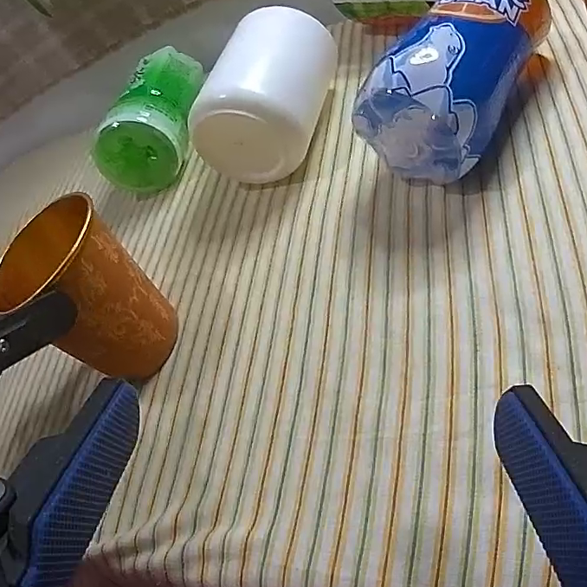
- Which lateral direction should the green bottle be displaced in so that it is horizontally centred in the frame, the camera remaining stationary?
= right
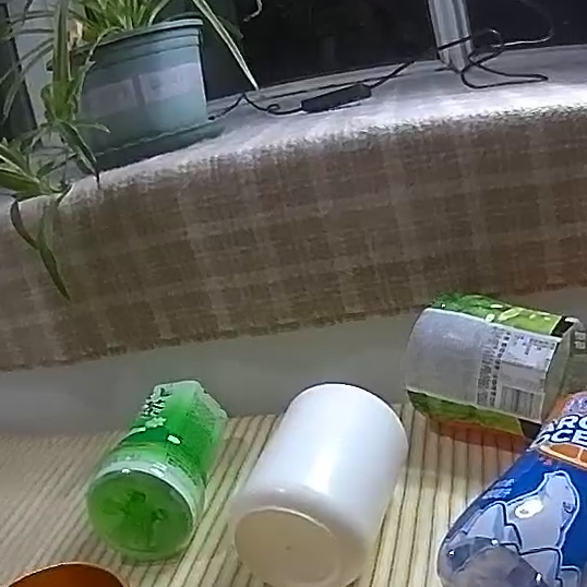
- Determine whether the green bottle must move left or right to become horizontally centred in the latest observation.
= right
